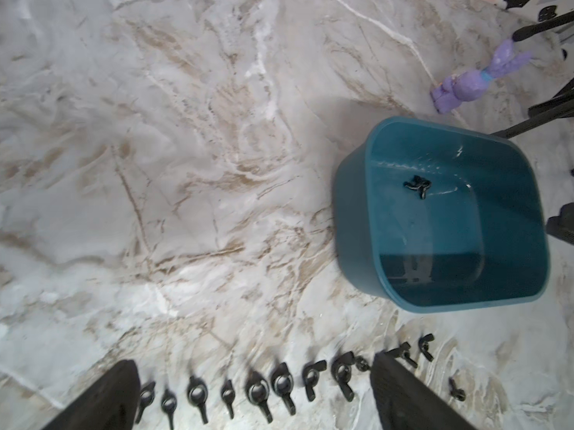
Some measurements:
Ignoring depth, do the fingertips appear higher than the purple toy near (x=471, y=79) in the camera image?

no

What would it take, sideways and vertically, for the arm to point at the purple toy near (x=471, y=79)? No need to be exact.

26 cm right, 9 cm up

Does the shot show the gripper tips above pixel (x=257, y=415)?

yes

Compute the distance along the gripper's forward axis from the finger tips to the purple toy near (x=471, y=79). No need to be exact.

28 cm

